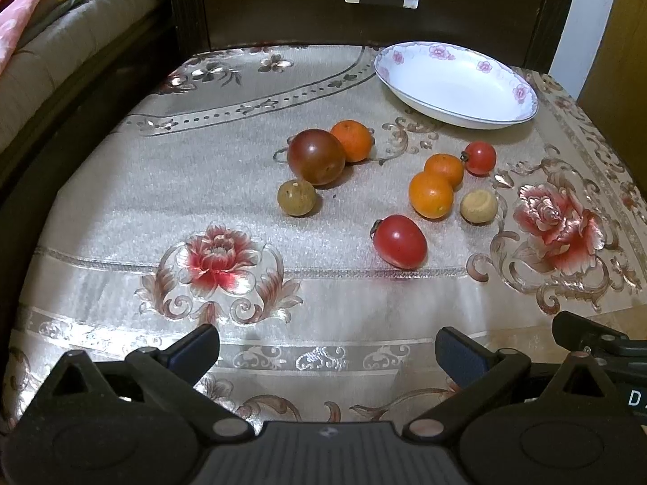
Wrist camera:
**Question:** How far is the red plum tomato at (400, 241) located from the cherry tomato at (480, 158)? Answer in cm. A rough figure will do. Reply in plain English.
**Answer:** About 12 cm, straight-line.

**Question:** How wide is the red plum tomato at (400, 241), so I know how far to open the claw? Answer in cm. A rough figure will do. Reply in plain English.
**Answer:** Close to 3 cm.

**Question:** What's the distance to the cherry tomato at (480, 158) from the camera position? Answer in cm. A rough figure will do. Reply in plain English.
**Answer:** The camera is 24 cm from the cherry tomato at (480, 158).

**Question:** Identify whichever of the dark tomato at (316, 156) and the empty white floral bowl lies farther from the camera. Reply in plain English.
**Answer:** The empty white floral bowl lies farther out.

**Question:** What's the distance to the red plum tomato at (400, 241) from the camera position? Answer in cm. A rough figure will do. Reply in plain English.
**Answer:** Estimated at 19 cm.

